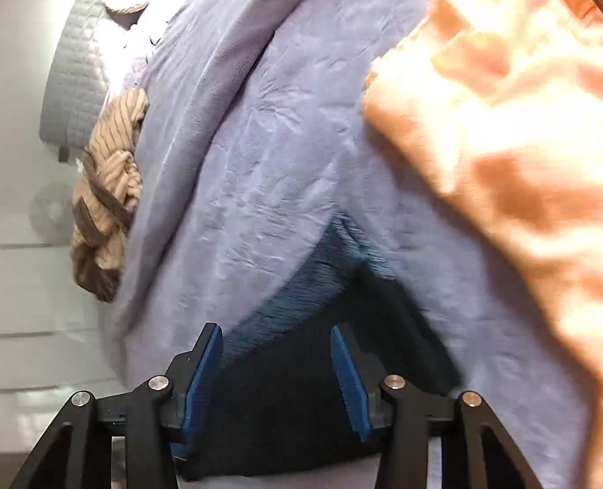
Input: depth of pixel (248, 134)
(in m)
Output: 0.267 meters
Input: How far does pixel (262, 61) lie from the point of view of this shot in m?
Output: 0.254 meters
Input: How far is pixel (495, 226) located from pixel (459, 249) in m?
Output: 0.030 meters
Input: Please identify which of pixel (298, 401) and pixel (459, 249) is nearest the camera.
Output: pixel (459, 249)
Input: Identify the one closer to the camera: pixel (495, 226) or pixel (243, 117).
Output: pixel (495, 226)
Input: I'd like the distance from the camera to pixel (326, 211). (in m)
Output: 0.208 meters
